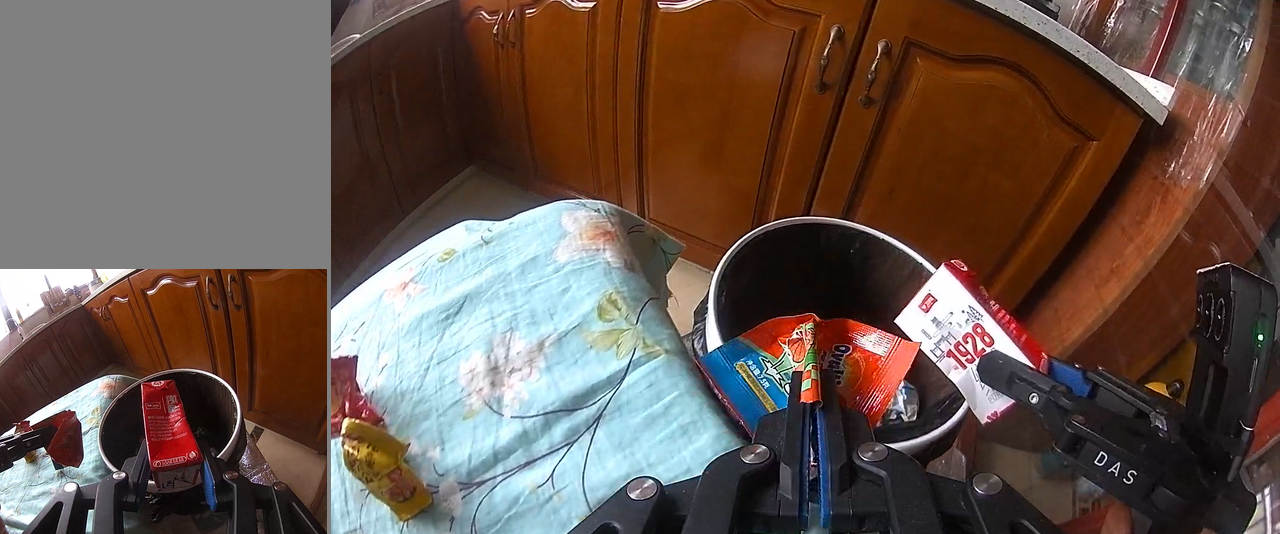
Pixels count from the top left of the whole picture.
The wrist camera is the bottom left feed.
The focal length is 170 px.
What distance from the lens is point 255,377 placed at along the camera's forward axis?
49.2 cm

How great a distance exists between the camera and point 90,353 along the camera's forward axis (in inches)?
54.85

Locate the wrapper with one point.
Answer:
[67,440]

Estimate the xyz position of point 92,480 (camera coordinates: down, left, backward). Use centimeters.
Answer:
(10.8, 9.9, -19.7)

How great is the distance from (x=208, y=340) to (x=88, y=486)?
1.846 feet

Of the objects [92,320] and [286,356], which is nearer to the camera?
[286,356]

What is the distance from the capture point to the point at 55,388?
1.290 meters

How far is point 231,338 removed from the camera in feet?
1.513

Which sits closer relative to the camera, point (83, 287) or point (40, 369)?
point (40, 369)

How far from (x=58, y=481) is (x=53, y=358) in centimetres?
134.5

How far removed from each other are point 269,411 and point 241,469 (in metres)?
0.277

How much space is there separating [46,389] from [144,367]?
3.130 feet

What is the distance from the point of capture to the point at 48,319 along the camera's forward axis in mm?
1270

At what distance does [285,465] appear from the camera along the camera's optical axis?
0.478 meters

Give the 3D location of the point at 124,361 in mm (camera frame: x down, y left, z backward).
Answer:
(-314, 309, -1257)

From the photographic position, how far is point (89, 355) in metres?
1.391

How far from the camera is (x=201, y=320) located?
49.6cm

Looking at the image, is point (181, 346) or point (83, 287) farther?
point (83, 287)
